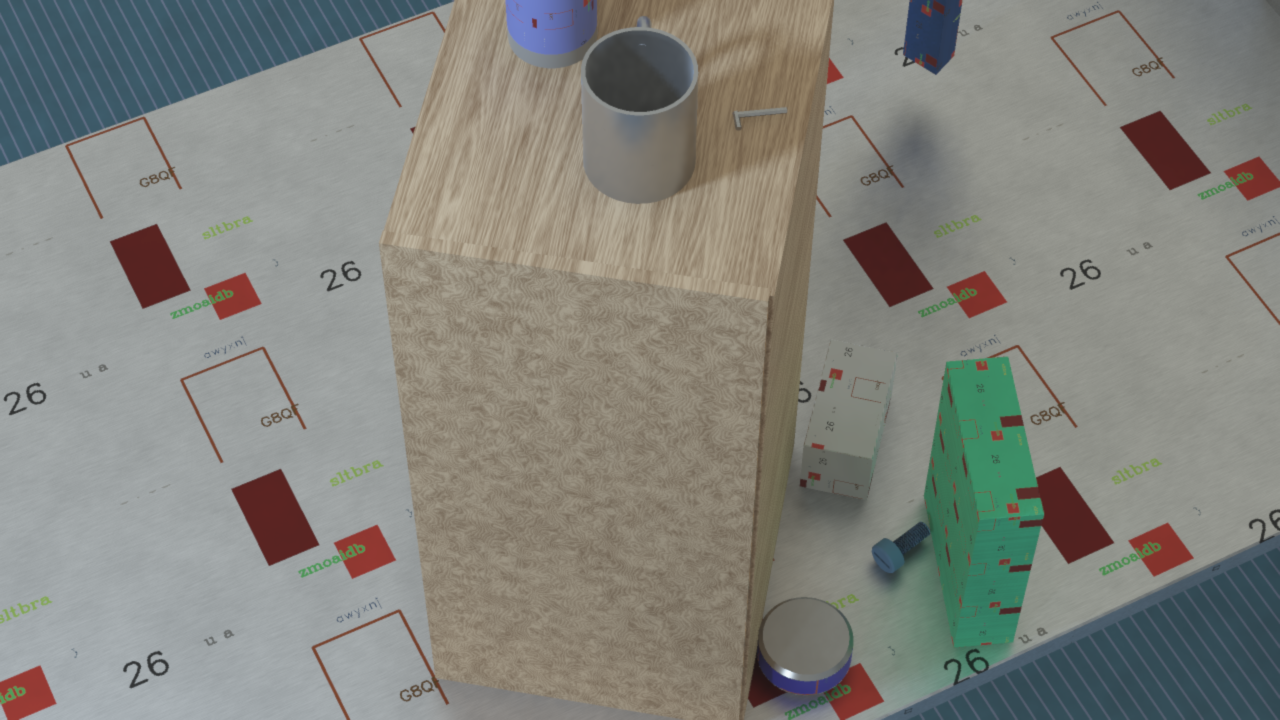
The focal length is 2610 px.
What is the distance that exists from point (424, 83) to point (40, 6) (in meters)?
1.185

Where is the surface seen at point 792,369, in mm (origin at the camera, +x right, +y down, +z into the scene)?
(129, 8, 2218)

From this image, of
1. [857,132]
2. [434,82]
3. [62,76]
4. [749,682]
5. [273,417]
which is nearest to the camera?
[434,82]

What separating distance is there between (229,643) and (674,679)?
0.413m

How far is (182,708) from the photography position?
2319 mm

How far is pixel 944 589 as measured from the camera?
7.795 ft

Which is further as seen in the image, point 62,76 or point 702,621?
point 62,76

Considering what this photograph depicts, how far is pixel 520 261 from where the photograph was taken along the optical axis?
1.811 m

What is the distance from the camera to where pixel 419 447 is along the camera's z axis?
79.80 inches

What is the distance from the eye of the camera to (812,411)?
2.418 meters

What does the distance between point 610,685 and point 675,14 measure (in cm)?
64.2

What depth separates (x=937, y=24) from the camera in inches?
102.66

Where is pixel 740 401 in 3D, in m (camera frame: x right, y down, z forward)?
(0.073, 0.030, 1.895)

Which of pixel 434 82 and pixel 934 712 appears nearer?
pixel 434 82

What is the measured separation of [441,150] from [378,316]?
716 mm

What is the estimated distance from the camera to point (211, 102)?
8.947 ft

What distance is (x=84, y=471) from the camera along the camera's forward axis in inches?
96.96
